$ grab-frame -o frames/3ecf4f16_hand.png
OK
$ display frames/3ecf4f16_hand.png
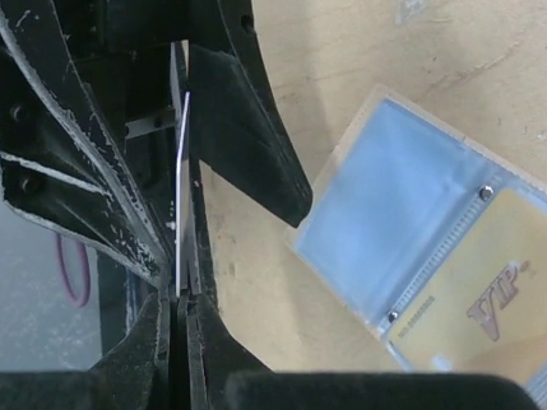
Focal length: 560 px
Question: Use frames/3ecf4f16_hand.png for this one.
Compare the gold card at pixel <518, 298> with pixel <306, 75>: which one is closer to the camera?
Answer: the gold card at pixel <518, 298>

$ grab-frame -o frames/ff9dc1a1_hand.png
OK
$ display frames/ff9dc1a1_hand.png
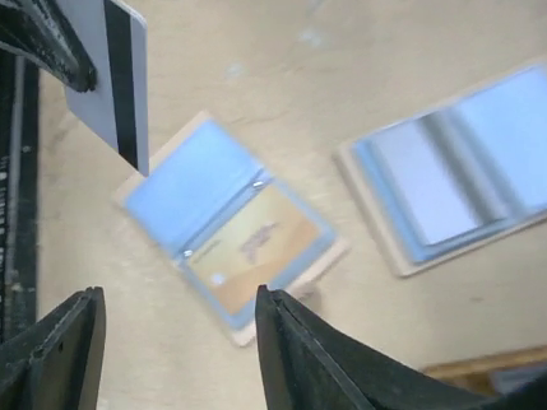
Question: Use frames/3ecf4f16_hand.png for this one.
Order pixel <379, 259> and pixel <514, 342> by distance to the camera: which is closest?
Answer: pixel <514, 342>

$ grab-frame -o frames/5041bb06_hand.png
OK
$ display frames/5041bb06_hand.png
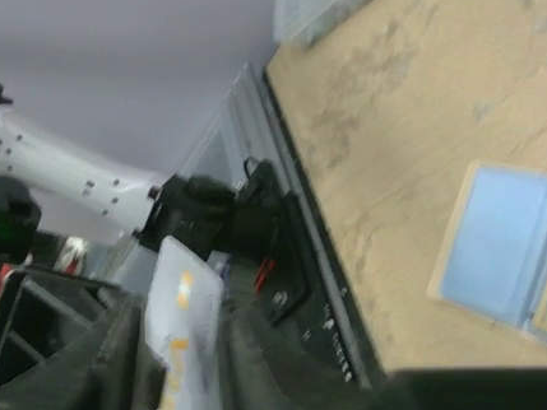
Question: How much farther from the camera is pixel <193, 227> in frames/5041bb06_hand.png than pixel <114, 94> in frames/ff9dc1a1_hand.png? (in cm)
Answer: 34.1 centimetres

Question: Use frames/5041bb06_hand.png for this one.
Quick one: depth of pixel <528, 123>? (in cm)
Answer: 40.3 centimetres

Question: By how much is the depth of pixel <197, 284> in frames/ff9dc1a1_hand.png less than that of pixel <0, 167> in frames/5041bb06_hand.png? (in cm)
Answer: 11.9 centimetres

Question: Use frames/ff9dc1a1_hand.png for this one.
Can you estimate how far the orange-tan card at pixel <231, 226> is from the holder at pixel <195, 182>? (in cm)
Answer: 4.6 centimetres

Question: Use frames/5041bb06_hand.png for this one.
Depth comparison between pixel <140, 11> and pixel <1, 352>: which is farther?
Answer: pixel <140, 11>

